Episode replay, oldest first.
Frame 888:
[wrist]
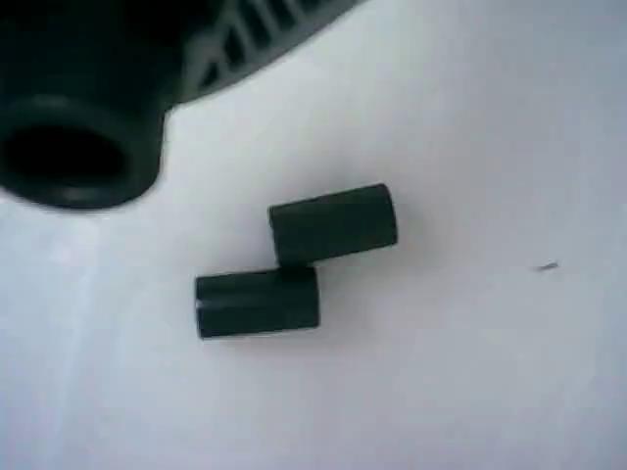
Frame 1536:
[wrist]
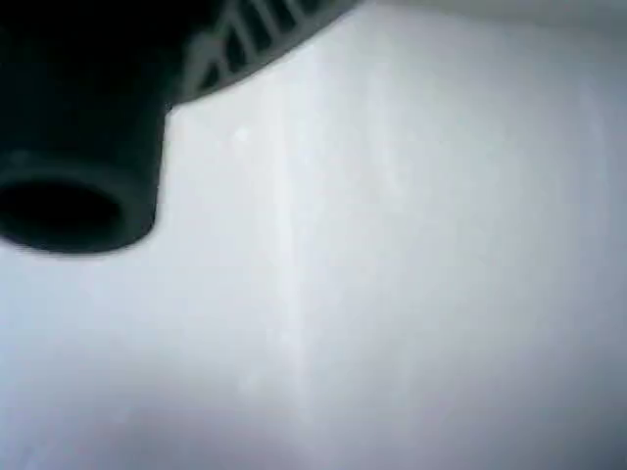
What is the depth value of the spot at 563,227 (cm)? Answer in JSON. {"result_cm": 19.7}
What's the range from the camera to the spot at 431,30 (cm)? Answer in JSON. {"result_cm": 16.7}
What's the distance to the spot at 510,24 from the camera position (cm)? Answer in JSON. {"result_cm": 16.6}
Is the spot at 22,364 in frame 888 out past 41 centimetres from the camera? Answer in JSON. {"result": false}
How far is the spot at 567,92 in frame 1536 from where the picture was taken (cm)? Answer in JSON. {"result_cm": 17.5}
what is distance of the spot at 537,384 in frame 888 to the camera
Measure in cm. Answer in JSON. {"result_cm": 28.0}
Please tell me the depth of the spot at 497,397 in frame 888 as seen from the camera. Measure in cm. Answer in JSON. {"result_cm": 27.6}
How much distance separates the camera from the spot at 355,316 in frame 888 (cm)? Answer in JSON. {"result_cm": 28.4}
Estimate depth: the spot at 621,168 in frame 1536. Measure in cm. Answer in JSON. {"result_cm": 18.6}
